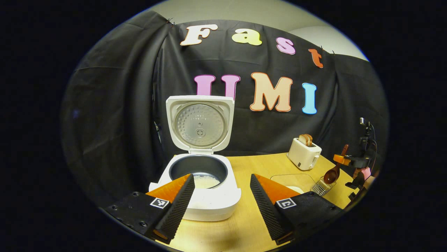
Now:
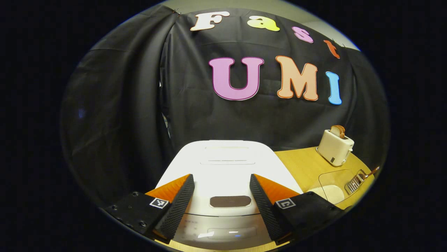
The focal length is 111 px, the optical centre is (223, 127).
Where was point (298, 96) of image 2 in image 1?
[270, 108]
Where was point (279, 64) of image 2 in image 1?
[253, 80]
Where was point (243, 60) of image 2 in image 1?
[222, 77]
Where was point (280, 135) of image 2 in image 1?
[255, 142]
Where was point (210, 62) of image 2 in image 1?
[195, 78]
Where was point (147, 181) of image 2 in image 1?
[144, 181]
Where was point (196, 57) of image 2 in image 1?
[184, 73]
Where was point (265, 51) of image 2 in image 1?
[243, 67]
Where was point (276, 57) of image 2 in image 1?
[252, 74]
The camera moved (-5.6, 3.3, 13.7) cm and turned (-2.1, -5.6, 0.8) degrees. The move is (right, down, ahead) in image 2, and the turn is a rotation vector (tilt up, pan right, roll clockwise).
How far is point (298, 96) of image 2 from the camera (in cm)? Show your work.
Same point in image 1: (270, 108)
Lens distortion: too large to triangulate
Estimated depth ≈ 53.1 cm
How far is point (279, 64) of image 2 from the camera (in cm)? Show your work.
Same point in image 1: (253, 80)
Lens distortion: too large to triangulate
Estimated depth ≈ 47.9 cm
